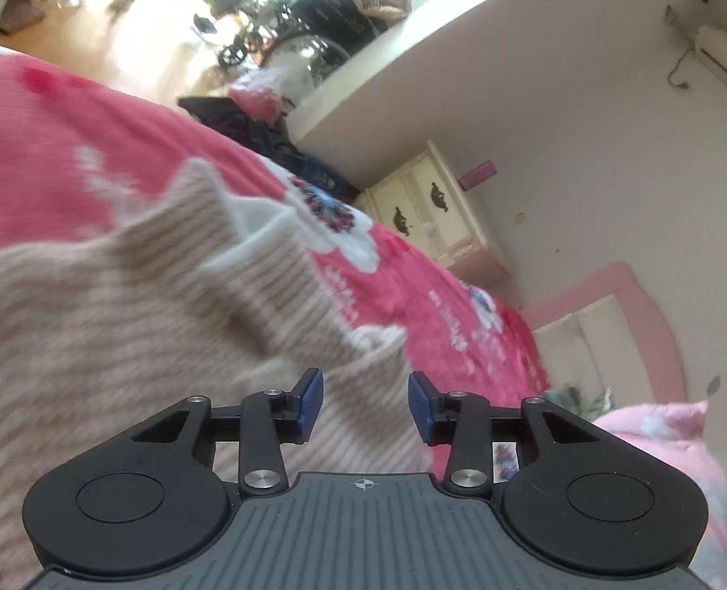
**Looking at this photo, what's the depth of point column 137, row 310?**
About 8 inches.

**Looking at this photo, what's the depth of point column 260, row 280?**
About 12 inches.

**Looking at this photo, what's the depth of point column 461, row 534?**
About 2 inches.

**Looking at this photo, what's the depth of point column 266, row 371?**
About 10 inches.

